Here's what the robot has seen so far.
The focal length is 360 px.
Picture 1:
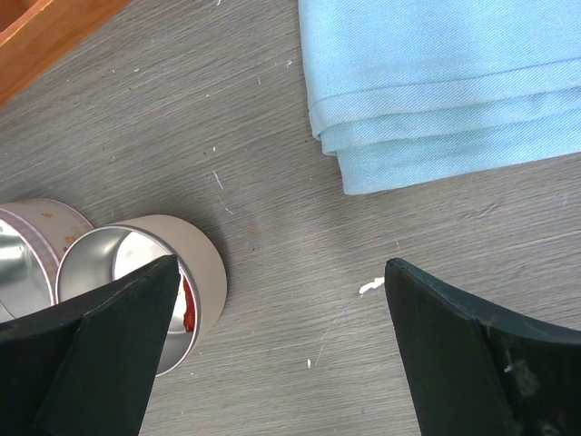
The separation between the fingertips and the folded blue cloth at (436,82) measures 146 mm.
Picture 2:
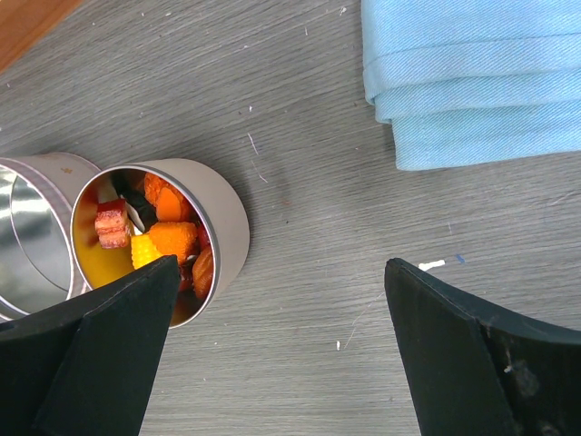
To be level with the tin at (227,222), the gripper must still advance 67 mm.
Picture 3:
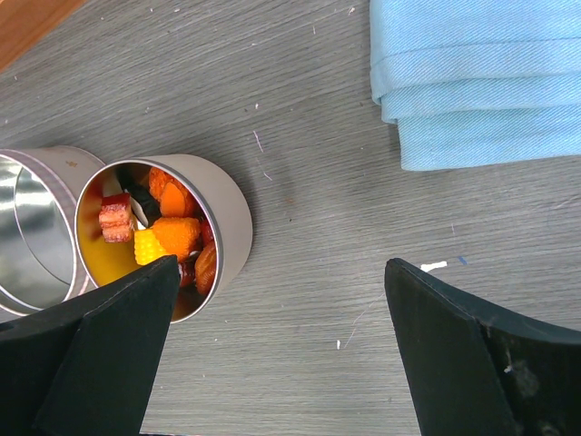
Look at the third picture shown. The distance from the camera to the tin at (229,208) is 235 mm.
